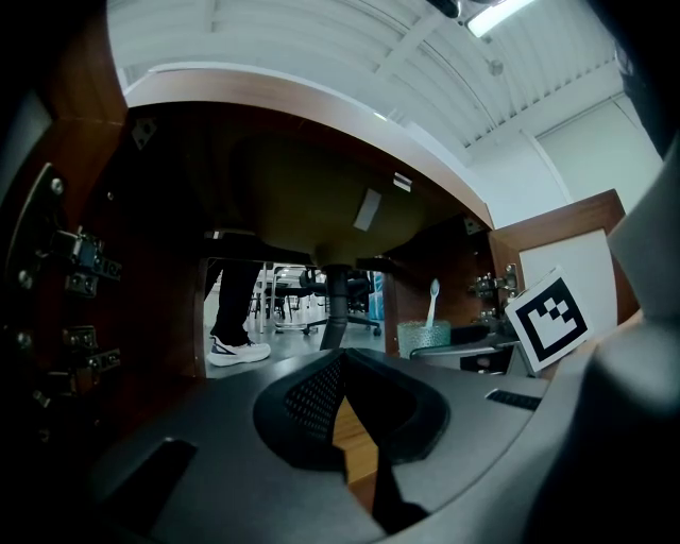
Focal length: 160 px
1. I want the one farther from the camera, point (264,132) or point (481,281).
It's point (481,281).
2. distance point (277,204) and point (253,135)
No need to be exact.
I'd say 91 mm.
3. Tell me if point (277,204) is farther away than point (253,135).
yes
4. Work out how far point (462,215) is from the camera's viewpoint. No need to be exact.
Its depth is about 325 mm.
5. the depth at point (377,128)? No need to be exact.
The depth is 126 mm.
6. From where this photo was taken, how far away is point (401,283)? No need to be exact.
505 mm, roughly.
7. need distance point (264,132) to point (401,283)
No need to be exact.
Close to 504 mm.
